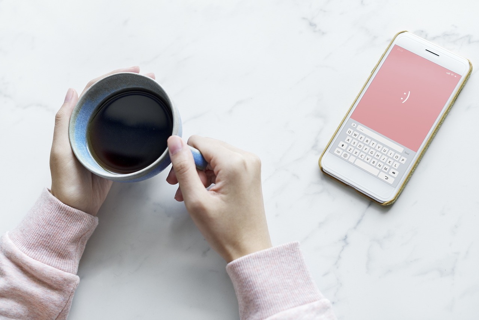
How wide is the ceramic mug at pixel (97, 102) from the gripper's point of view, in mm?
86 mm.
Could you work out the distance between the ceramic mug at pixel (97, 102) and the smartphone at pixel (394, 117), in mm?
258 mm.
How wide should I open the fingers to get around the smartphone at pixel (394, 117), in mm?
76 mm.
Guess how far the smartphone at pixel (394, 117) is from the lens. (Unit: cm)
48.6 cm.
